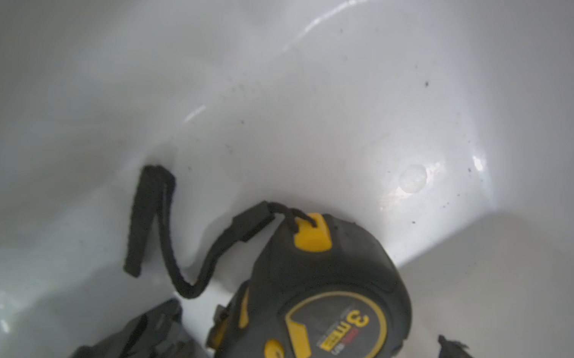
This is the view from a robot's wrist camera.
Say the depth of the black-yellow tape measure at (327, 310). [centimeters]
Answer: Roughly 7.8 centimeters.
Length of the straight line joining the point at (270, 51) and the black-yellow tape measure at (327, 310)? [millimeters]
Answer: Roughly 78 millimeters.
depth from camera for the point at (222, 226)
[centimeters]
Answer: Roughly 10.3 centimeters.
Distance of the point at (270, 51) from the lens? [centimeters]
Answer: Roughly 8.2 centimeters.
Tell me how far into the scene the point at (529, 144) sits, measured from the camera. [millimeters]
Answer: Roughly 81 millimeters.
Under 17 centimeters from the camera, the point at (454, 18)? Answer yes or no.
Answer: Yes.
